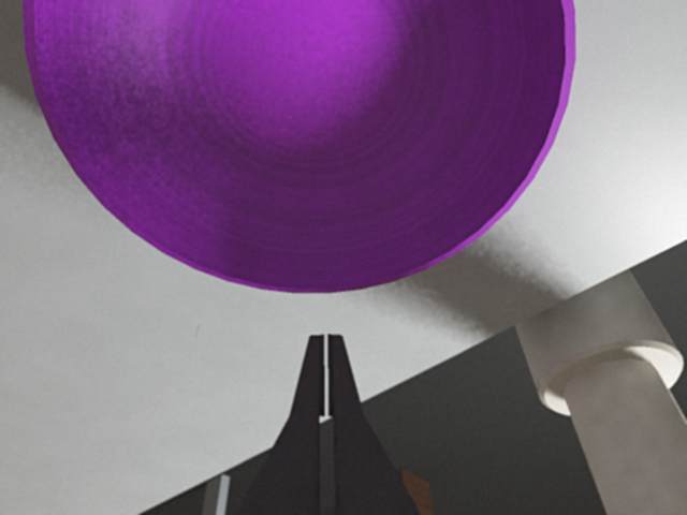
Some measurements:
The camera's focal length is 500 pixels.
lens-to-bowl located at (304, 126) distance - 211 millimetres.
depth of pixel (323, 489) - 2357 millimetres.
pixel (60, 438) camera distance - 404 millimetres.
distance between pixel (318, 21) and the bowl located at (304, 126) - 42 millimetres.
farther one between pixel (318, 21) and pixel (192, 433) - Pixel (192, 433).
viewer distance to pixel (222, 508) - 2122 millimetres.
